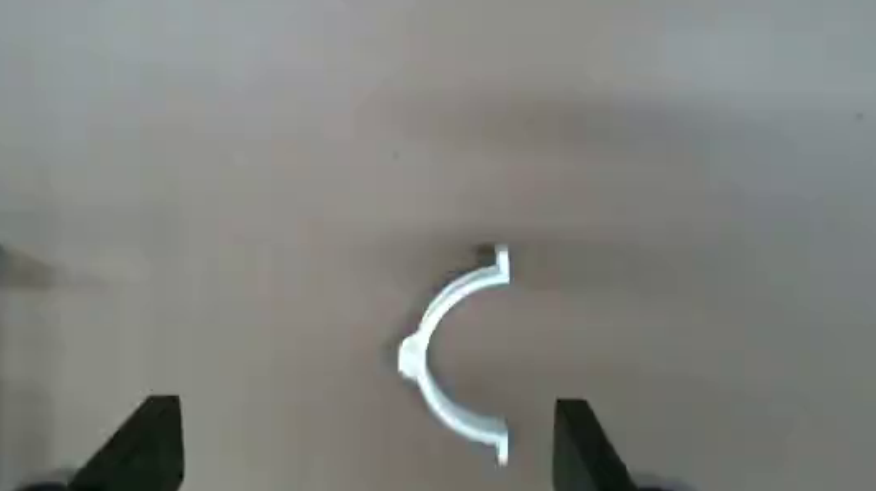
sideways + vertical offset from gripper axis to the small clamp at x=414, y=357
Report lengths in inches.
right: 0.4 inches, down: 3.4 inches

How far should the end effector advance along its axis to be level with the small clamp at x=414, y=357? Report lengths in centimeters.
26.0 centimeters

